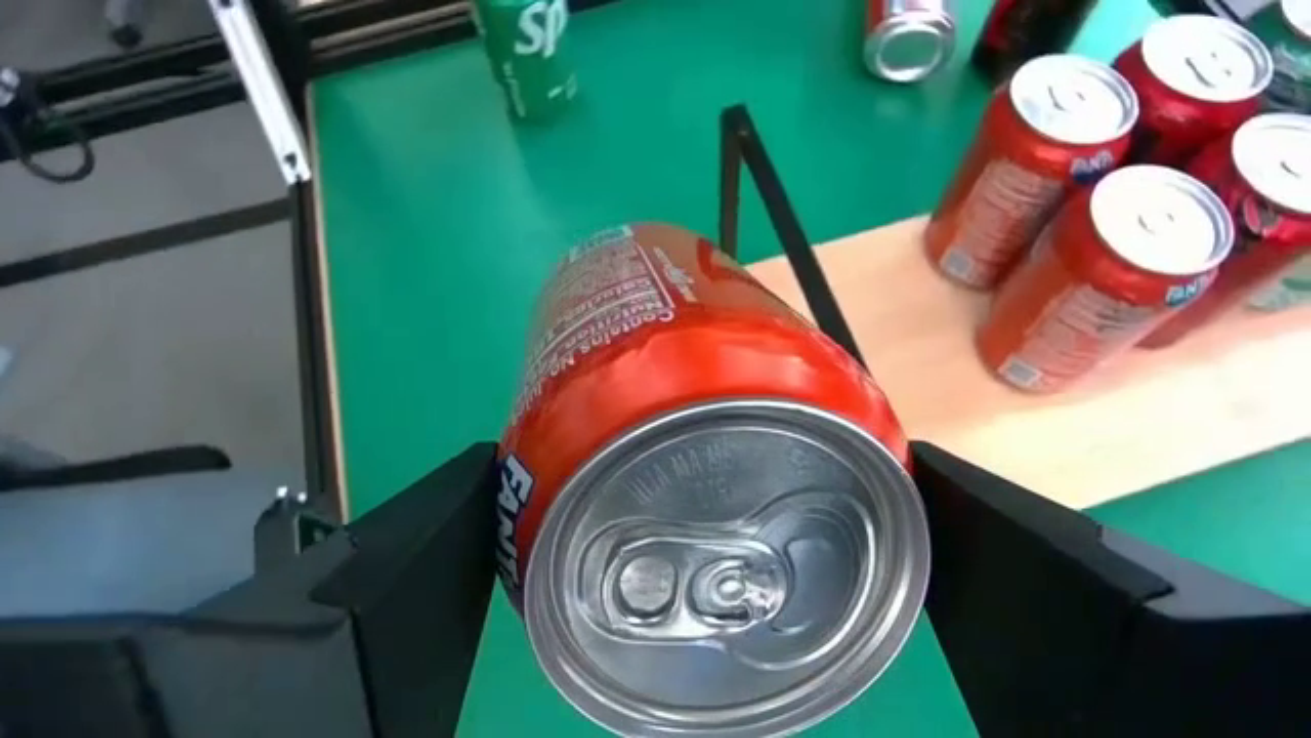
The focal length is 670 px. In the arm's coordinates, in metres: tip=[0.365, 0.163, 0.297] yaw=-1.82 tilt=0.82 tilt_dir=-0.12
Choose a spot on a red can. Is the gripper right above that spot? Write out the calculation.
Red can: pixel (705, 493)
Going straight down, the gripper lands at: (714, 479)
Offset right in the image ≈ 0.000 m
Offset up in the image ≈ -0.008 m
Image right, in the arm's axes = (cos(yaw), sin(yaw)) = (cos(-1.82), sin(-1.82)) = (-0.247, -0.969)
Image up, in the arm's axes = (-sin(yaw), cos(yaw)) = (0.969, -0.247)
Move = offset right * image right + offset up * image up = 0.000 * (-0.247, -0.969) + (-0.008) * (0.969, -0.247) = (-0.008, 0.002) m
Target = tip + move = (0.365, 0.163) + (-0.008, 0.002) = (0.357, 0.165) m
Length of the move = sqrt((-0.008)^2 + 0.002^2) = 0.008 m
Lined up (within 0.02 m)? 0.008 < 0.02, so yes
